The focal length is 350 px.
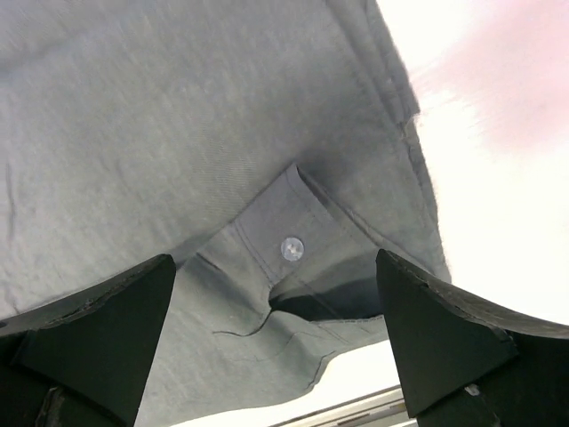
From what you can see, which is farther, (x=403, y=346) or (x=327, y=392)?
(x=327, y=392)

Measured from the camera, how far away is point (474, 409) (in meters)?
0.074

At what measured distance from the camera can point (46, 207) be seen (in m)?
0.214

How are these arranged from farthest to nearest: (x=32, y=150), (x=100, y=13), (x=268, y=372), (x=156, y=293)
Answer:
1. (x=268, y=372)
2. (x=32, y=150)
3. (x=100, y=13)
4. (x=156, y=293)

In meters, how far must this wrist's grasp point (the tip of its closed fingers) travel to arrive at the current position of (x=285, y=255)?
0.069

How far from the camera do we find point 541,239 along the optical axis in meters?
0.202

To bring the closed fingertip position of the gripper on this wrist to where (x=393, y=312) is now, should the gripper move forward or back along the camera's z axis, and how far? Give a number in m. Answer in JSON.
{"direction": "back", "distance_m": 0.021}

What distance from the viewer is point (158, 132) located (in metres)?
0.191

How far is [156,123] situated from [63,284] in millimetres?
135

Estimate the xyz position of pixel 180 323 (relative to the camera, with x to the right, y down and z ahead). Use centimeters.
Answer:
(-7.4, 7.5, 24.4)

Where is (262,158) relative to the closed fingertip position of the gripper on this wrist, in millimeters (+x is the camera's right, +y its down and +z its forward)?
(-8, -51, 44)

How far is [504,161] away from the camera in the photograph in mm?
186

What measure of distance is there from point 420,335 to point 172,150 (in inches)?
6.14

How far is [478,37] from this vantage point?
6.46 inches

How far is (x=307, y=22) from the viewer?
0.166 m

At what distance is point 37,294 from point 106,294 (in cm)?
19.1

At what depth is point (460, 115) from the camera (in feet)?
0.585

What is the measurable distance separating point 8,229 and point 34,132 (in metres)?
0.071

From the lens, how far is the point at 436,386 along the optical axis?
9.2cm

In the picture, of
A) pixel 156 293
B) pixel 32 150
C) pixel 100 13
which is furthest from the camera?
pixel 32 150

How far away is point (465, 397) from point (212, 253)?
0.547ft

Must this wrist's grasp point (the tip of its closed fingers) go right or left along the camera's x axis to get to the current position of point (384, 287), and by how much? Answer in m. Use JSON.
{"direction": "right", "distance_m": 0.044}

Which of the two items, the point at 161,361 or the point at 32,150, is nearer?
the point at 32,150

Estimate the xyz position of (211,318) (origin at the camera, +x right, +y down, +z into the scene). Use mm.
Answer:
(-51, 70, 240)

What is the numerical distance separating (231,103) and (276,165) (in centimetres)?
4.0

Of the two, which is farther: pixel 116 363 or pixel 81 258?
pixel 81 258

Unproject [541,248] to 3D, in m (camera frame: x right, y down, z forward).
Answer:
(0.150, 0.019, 0.204)
